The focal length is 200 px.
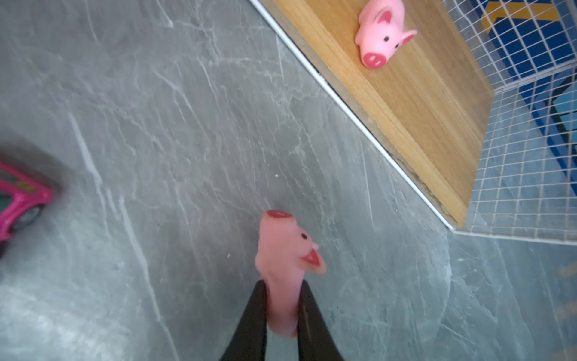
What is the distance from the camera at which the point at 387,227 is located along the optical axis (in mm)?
168

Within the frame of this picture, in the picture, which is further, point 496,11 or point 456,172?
point 496,11

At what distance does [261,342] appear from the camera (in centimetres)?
7.0

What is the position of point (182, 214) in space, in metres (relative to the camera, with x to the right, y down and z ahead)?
(-0.052, 0.020, 0.106)

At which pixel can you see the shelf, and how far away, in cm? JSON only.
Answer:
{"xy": [406, 125], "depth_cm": 17.1}

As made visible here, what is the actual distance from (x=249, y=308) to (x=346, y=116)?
140mm

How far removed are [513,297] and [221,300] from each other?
350 millimetres

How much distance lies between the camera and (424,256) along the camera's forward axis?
0.184 metres

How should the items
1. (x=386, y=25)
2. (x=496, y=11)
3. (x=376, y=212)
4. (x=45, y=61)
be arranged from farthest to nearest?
(x=496, y=11), (x=376, y=212), (x=386, y=25), (x=45, y=61)

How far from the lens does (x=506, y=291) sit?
0.239m

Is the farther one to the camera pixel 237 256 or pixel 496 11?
pixel 496 11

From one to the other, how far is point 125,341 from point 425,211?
0.233m

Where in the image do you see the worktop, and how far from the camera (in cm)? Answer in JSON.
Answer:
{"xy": [157, 125], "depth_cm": 10.5}

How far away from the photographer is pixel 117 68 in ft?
0.330

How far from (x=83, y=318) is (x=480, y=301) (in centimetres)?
33.0

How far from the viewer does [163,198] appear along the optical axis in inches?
4.05

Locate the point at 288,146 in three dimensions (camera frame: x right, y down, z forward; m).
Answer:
(0.004, -0.018, 0.137)

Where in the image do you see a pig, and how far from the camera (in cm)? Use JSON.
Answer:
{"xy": [286, 250], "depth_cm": 8.5}

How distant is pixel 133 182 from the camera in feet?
0.323

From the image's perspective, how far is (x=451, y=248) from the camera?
20.3 cm
